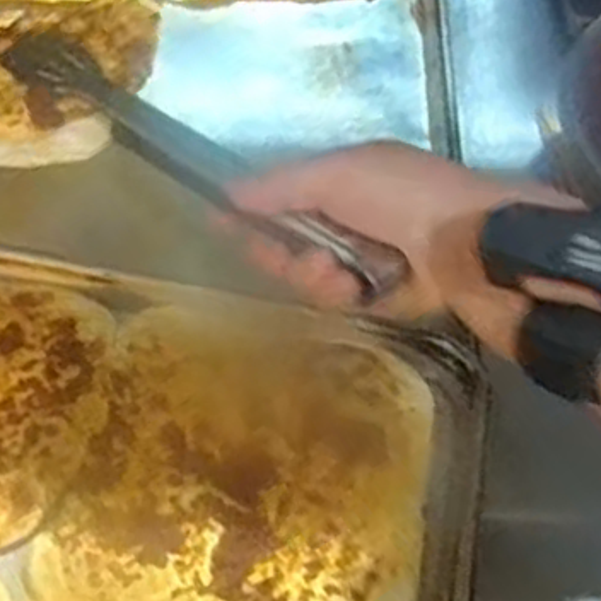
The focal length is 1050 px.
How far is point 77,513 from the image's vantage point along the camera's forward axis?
527 mm

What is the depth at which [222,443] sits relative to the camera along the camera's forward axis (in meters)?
0.558

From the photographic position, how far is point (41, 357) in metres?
0.578

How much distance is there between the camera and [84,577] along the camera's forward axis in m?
0.499

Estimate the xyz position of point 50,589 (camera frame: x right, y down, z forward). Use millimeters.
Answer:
(-120, 139, 494)

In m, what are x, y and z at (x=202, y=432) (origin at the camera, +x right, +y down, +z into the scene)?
(-0.053, 0.071, 0.561)

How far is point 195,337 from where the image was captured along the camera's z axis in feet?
1.976

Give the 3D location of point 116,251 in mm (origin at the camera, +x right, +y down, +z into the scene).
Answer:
(-122, -32, 684)

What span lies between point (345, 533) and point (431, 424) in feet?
0.263

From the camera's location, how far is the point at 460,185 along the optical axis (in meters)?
0.458

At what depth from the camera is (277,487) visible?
54.4 centimetres

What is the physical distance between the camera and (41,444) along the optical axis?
1.779 ft

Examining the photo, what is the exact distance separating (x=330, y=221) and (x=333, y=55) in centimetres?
31.5

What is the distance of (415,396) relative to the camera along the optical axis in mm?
578

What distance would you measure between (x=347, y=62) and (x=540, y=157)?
0.150 meters

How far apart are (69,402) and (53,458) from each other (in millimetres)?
35
